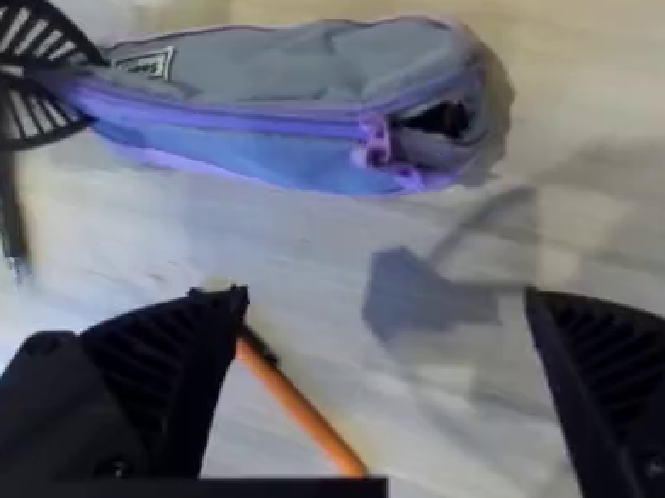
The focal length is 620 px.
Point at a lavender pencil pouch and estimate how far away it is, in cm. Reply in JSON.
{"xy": [329, 106], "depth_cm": 25.1}
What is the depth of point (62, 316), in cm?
39.6
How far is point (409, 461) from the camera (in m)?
0.346
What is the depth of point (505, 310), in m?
0.325
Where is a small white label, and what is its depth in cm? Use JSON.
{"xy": [147, 63], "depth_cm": 30.1}
